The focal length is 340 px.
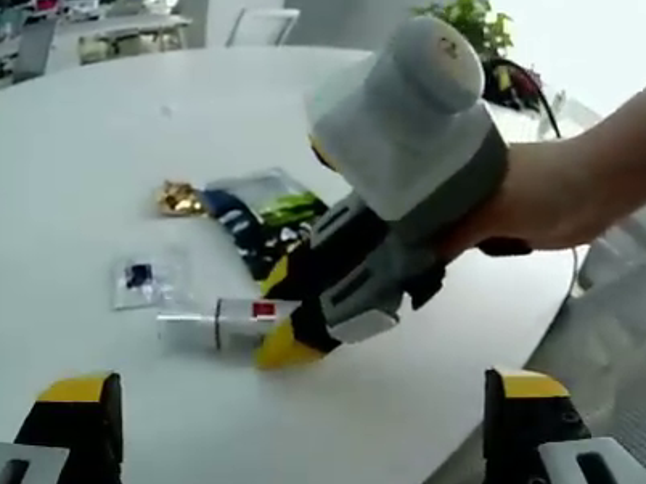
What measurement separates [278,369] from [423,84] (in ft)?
0.609

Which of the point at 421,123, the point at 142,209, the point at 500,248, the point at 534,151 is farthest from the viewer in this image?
the point at 142,209

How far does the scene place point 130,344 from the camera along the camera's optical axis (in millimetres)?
198

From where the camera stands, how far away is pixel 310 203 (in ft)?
1.162

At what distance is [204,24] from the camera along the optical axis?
214.2cm

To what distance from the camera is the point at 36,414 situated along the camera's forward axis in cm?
5.7

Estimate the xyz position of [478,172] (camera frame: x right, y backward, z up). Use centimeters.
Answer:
(6.2, -12.4, 2.7)

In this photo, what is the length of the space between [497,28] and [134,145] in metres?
1.053

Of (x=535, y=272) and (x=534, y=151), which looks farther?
(x=535, y=272)

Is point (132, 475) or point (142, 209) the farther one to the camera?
point (142, 209)

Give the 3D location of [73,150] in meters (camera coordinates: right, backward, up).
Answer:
(-0.344, -0.366, 0.126)

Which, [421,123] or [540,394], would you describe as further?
[421,123]

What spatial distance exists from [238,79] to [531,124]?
94.5 cm

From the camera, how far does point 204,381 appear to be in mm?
193

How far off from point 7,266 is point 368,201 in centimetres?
31.4

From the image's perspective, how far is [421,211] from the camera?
13.1 centimetres

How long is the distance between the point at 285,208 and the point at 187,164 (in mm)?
142

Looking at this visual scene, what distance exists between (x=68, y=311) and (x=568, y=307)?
473 millimetres

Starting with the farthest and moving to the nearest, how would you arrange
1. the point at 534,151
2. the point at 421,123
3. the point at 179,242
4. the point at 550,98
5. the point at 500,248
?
the point at 550,98 > the point at 179,242 > the point at 500,248 > the point at 534,151 > the point at 421,123

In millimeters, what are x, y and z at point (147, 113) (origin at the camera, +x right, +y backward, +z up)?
(-290, -483, 214)

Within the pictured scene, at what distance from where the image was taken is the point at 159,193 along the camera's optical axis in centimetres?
32.2

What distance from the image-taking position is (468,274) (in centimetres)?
31.7

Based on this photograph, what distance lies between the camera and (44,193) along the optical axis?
0.951 ft
